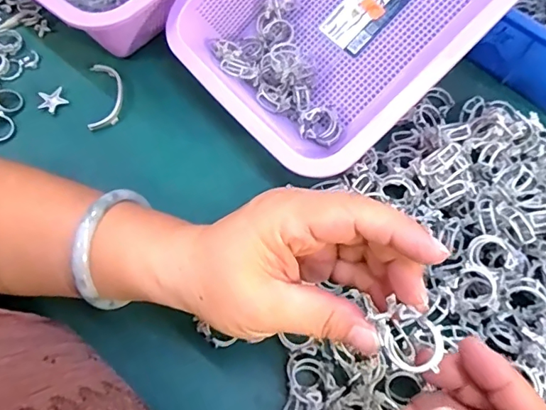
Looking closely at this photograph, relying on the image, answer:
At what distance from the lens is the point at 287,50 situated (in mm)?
369

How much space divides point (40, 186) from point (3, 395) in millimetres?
119

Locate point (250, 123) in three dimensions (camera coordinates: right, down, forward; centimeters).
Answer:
(-1.7, -6.2, 34.6)

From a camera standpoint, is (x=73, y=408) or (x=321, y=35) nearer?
(x=73, y=408)

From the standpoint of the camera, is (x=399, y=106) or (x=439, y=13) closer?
(x=399, y=106)

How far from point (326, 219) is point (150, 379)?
18.4 cm

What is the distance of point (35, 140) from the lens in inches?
14.53

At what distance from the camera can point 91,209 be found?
262 mm

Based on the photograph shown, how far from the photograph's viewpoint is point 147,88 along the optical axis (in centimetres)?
39.8

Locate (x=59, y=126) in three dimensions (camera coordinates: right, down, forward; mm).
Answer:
(-175, -65, 376)

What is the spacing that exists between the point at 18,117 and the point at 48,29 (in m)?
0.096

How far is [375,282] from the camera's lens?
0.244 metres

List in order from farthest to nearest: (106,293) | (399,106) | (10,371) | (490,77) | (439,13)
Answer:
(490,77), (439,13), (399,106), (106,293), (10,371)

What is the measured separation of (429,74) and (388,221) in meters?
0.144

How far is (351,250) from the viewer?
24.0cm

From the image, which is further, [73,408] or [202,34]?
[202,34]

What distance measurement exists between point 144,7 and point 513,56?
301mm

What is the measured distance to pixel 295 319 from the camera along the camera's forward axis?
0.224 m

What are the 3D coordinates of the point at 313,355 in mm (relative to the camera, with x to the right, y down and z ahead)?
(25, 93, 315)

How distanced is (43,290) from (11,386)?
90 mm

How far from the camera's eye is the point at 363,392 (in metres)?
0.295

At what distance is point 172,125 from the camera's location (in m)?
0.390

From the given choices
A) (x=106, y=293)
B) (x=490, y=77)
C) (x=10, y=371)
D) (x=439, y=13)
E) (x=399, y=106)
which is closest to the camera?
(x=10, y=371)
